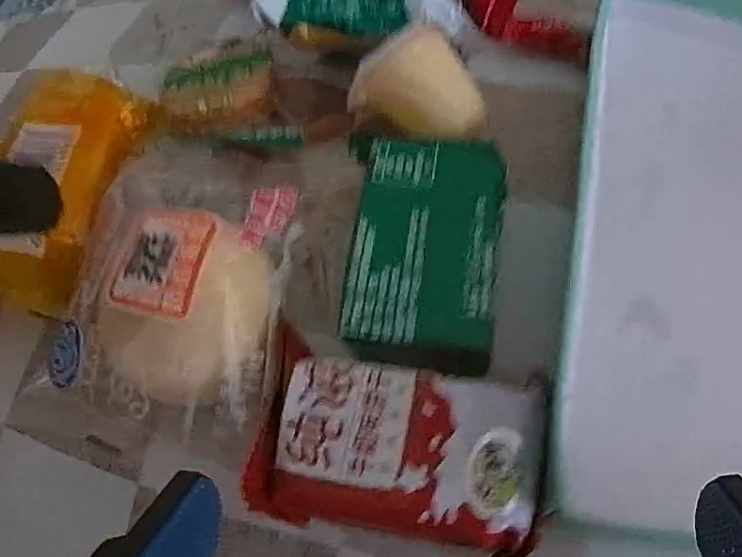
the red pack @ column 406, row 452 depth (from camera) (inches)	5
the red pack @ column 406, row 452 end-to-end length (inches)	3
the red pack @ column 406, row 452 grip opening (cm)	4
